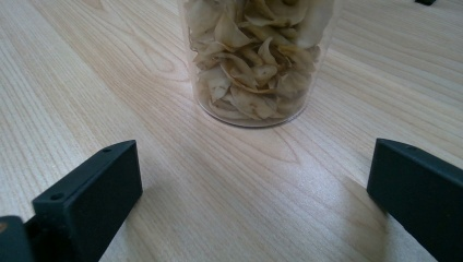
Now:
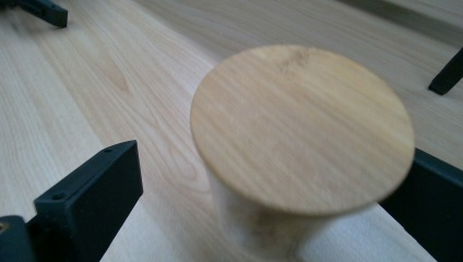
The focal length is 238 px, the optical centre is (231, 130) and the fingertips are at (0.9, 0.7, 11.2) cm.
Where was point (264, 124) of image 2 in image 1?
out of view
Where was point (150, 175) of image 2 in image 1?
[123, 69]
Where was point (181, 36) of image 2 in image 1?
out of view
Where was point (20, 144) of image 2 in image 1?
out of view
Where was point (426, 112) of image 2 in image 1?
[414, 18]
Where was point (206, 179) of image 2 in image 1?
[185, 70]
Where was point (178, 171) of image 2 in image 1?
[154, 66]
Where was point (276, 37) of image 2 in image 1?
out of view
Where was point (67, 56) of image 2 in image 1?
out of view
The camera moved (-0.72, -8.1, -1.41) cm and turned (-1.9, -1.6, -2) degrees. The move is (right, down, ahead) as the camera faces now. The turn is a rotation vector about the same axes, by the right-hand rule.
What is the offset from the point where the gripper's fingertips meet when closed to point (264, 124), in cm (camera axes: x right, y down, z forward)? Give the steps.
Match in image 1: out of view, so can't triangulate
Depth ≈ 8.9 cm
Right of the camera = (x − centre x) × depth ÷ focal length = (264 − 231) × 8.9 ÷ 238 = 1.2 cm
Down from the camera = (y − centre y) × depth ÷ focal length = (124 − 130) × 8.9 ÷ 238 = -0.2 cm
From the fingertips = (right, down, depth) − fingertips = (1.2, -0.2, 8.9) − (0.9, 0.7, 11.2) = (0.3, -0.9, -2.3) cm
Is that point where the fingertips would close? maybe
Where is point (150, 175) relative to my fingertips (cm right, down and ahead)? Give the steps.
Match in image 1: (123, 69)
Lens distortion: small
Without the rotation = (123, 69) rotated by (1.9, 1.6, 2) degrees = (132, 58)
Shift in y = 58 − 175 = -117 px
Pixels from centre = 58 − 130 = -72 px
Depth = (focal length × move down − pixels from centre × move ahead) ÷ shift = (238 × (-8.1) − (-72) × (-1.41)) ÷ (-117) = (-1927.8 − 101.52) ÷ (-117) = -2029.32 ÷ (-117) = 17.3 cm
Right of the camera = (x − centre x) × depth ÷ focal length = (150 − 231) × 17.3 ÷ 238 = -5.9 cm
Down from the camera = (y − centre y) × depth ÷ focal length = (175 − 130) × 17.3 ÷ 238 = 3.3 cm
From the fingertips = (right, down, depth) − fingertips = (-5.9, 3.3, 17.3) − (0.9, 0.7, 11.2) = (-6.8, 2.6, 6.1) cm
Is that point where the fingertips would close? no
